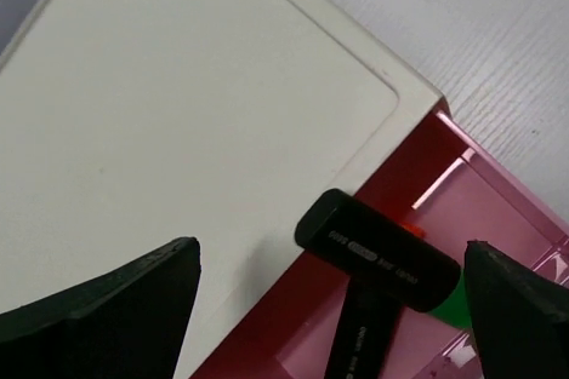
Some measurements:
Operator: How far away from the fingertips is the green-ended highlighter located at (351, 235)?
Robot: 0.016 metres
